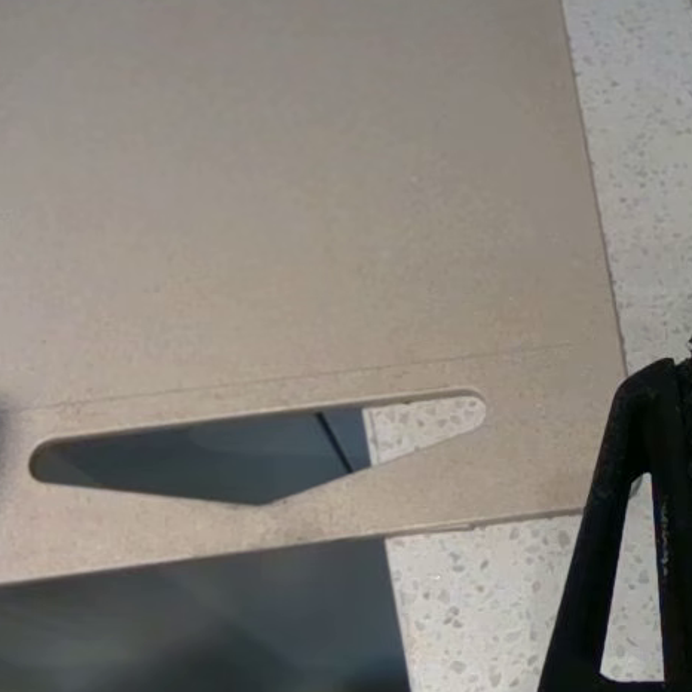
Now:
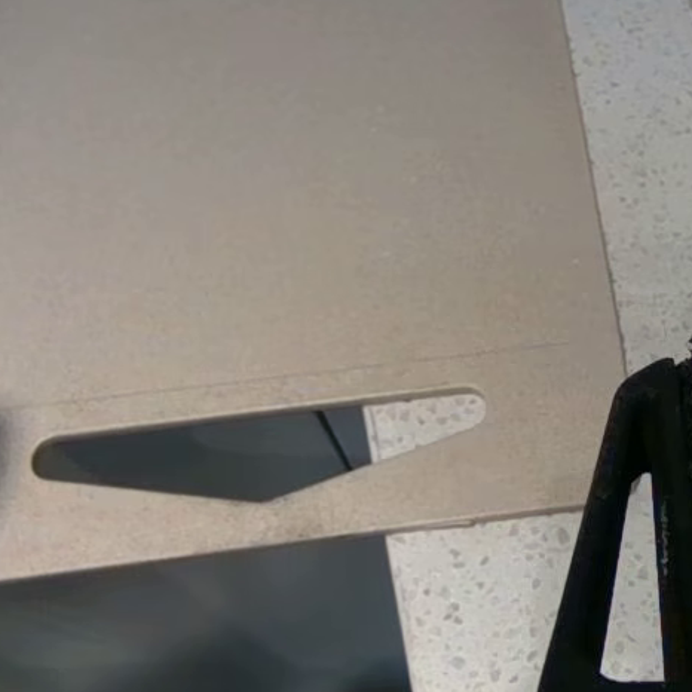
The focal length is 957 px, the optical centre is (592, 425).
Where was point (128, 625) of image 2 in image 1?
[126, 625]
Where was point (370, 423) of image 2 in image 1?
[369, 426]
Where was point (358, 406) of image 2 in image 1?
[357, 408]
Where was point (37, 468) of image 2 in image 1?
[35, 471]
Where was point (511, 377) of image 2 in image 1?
[511, 379]
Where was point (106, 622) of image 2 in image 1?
[104, 622]
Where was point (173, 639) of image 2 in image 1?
[171, 638]
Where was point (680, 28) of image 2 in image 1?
[681, 27]
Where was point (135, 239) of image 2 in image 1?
[133, 240]
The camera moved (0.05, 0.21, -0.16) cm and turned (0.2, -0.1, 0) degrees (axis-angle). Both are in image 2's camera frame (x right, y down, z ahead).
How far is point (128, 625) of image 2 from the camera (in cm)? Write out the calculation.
In image 1: (126, 625)
Lens distortion: small
Without the rotation = (126, 625) rotated by (-0.2, 0.1, 0) degrees = (128, 628)
Shift in y = 628 - 625 = 3 px, too small to triangulate
Estimated depth ≈ 62.4 cm
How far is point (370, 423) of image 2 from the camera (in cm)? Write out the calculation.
In image 1: (369, 426)
Lens distortion: small
Without the rotation = (369, 426) rotated by (-0.2, 0.1, 0) degrees = (371, 429)
Shift in y = 429 - 423 = 6 px, too small to triangulate
Estimated depth ≈ 32.7 cm
